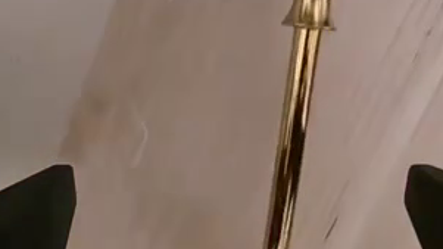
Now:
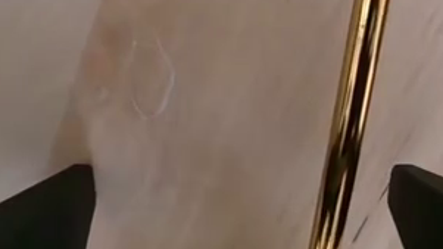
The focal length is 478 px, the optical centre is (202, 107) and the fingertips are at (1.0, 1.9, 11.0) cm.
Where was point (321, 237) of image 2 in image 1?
out of view
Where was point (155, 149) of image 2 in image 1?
[129, 197]
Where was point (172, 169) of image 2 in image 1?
[142, 216]
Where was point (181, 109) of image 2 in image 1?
[151, 165]
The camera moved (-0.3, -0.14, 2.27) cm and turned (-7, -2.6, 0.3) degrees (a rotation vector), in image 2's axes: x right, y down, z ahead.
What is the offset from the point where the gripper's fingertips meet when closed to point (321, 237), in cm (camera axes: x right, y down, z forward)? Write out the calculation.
Same point in image 1: out of view, so can't triangulate
Depth ≈ 9.8 cm
Right of the camera = (x - centre x) * depth / focal length = (321 - 202) * 9.8 / 478 = 2.4 cm
Down from the camera = (y - centre y) * depth / focal length = (237 - 107) * 9.8 / 478 = 2.7 cm
From the fingertips = (right, down, depth) - fingertips = (2.4, 2.7, 9.8) - (1.0, 1.9, 11.0) = (1.4, 0.8, -1.2) cm
Between the fingers? yes
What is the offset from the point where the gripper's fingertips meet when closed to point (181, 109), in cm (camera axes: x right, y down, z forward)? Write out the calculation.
Same point in image 1: (151, 165)
Lens distortion: small
Without the rotation = (151, 165) rotated by (7, 2.6, -0.3) degrees = (173, 106)
Disparity in x = 173 - 181 = -8 px, too small to triangulate
Depth ≈ 10.7 cm
Right of the camera = (x - centre x) * depth / focal length = (181 - 202) * 10.7 / 478 = -0.5 cm
Down from the camera = (y - centre y) * depth / focal length = (109 - 107) * 10.7 / 478 = 0.0 cm
From the fingertips = (right, down, depth) - fingertips = (-0.5, 0.0, 10.7) - (1.0, 1.9, 11.0) = (-1.5, -1.9, -0.3) cm
Between the fingers? no
